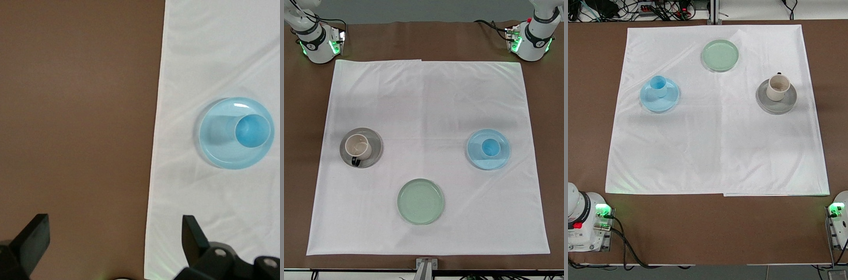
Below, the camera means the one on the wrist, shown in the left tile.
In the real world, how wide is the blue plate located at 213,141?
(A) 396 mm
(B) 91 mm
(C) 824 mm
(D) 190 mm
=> (D) 190 mm
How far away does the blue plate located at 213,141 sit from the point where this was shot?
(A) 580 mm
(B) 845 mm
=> (A) 580 mm
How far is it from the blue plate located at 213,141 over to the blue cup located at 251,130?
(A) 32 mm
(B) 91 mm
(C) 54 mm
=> (B) 91 mm
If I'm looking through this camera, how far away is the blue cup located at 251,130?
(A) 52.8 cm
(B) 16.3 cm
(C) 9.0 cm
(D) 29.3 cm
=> (A) 52.8 cm
